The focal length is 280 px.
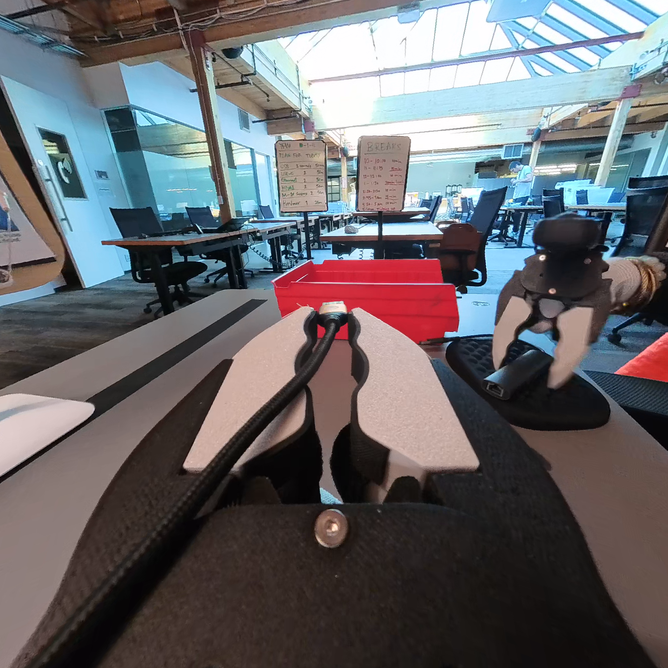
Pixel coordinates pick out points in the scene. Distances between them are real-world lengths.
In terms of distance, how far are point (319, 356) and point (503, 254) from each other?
221.51 inches

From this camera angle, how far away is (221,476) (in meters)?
0.062

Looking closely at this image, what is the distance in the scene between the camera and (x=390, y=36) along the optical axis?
172.53 inches

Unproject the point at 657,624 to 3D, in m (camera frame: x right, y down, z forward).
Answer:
(0.168, 0.151, 0.149)

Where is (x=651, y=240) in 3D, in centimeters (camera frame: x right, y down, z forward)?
(53.9, -15.9, 48.2)

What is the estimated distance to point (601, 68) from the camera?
4.565 metres

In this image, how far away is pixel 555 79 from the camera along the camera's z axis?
4783 mm

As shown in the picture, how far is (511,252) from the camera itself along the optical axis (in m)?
4.903

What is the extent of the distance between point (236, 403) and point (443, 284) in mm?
374

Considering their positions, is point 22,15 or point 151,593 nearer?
point 151,593

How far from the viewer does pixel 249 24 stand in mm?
3410

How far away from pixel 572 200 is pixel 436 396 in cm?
560.4

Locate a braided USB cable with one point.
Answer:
[252, 426]

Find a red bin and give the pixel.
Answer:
[365, 291]

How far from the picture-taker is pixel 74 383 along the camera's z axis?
39.2 cm

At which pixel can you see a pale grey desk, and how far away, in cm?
[124,368], 42.5 cm

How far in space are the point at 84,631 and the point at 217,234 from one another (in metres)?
2.710

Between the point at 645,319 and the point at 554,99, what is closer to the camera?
the point at 645,319

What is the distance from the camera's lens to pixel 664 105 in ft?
15.824

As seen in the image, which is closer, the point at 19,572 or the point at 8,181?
the point at 19,572
